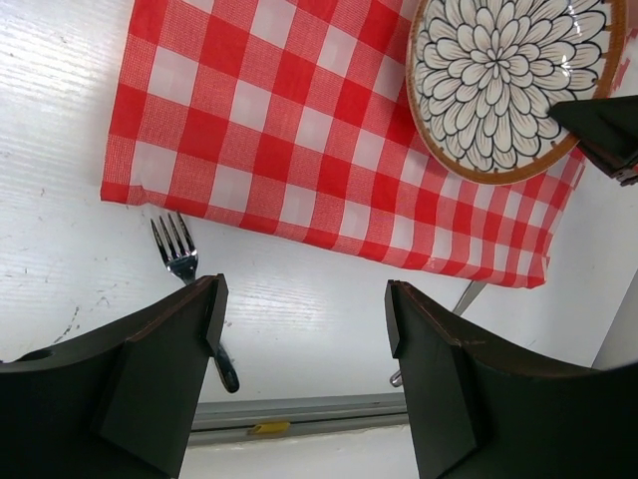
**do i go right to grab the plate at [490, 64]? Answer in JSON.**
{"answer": true}

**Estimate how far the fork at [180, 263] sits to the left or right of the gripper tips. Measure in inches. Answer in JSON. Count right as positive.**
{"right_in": -4.1}

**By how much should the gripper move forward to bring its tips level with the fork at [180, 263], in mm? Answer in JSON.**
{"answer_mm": 102}

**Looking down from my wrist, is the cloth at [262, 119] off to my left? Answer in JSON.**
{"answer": true}

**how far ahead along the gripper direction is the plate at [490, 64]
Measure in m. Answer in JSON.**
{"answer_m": 0.255}

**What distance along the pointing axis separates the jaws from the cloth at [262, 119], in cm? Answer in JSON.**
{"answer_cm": 18.3}

